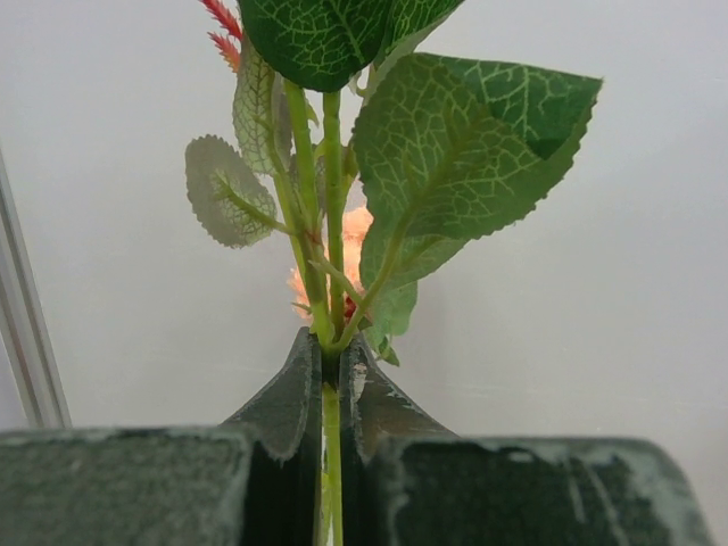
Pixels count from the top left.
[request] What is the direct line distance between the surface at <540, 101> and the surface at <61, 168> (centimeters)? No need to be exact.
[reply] About 49 centimetres.
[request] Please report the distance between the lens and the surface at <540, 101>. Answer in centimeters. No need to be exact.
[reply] Approximately 8 centimetres.
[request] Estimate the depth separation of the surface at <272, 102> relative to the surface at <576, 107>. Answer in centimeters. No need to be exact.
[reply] Depth difference is 3 centimetres.
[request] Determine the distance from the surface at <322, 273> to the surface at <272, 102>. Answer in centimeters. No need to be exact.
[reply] Around 4 centimetres.
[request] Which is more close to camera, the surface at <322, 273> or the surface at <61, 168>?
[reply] The surface at <322, 273> is nearer.
